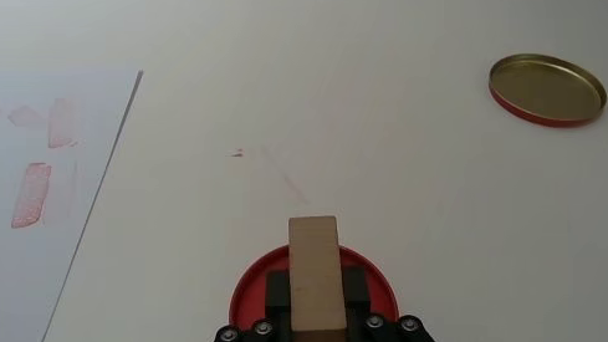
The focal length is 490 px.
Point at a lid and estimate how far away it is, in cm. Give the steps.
Pixel: (546, 87)
Edge pixels: (489, 71), (602, 109)
Apparent size = sqrt((602 - 489)**2 + (109 - 71)**2) = 119 px
True size ~ 6.5 cm
Depth = focal length * true size / apparent size = 490 * 6.5 / 119 = 26.8 cm
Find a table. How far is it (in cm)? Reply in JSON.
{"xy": [404, 169], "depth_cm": 25.1}
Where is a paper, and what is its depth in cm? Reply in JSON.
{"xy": [19, 331], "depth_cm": 19.4}
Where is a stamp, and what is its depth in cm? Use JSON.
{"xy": [315, 284], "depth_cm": 16.1}
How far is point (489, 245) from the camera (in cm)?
22.0
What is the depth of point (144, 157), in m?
0.253
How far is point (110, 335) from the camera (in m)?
0.195
